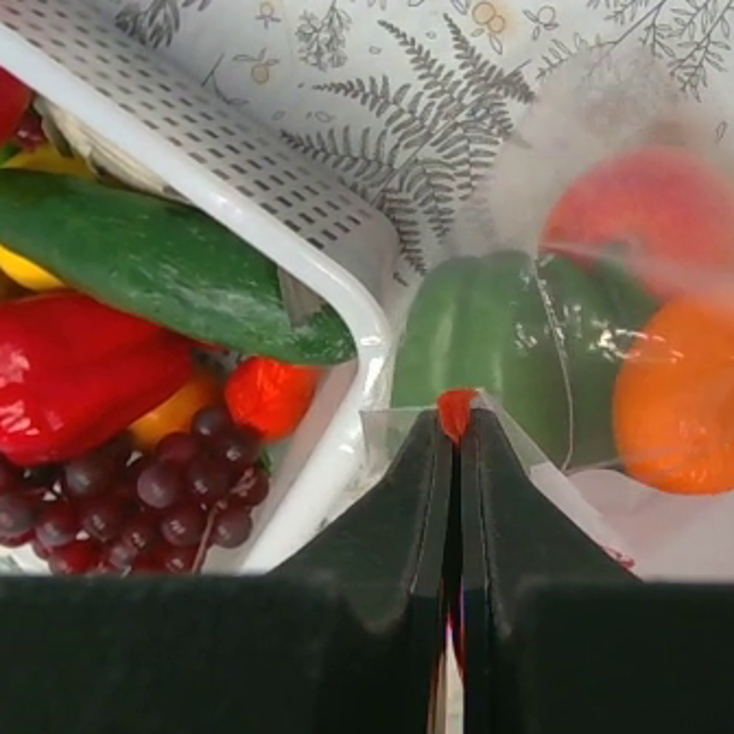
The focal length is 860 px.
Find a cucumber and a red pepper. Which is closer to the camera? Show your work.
Cucumber: at (140, 252), depth ≈ 29.9 cm
Red pepper: at (57, 368), depth ≈ 34.6 cm
Depths: 29.9 < 34.6
Closer to the camera: cucumber
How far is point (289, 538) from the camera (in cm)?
34.7
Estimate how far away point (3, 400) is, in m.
0.343
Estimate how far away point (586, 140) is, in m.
0.333
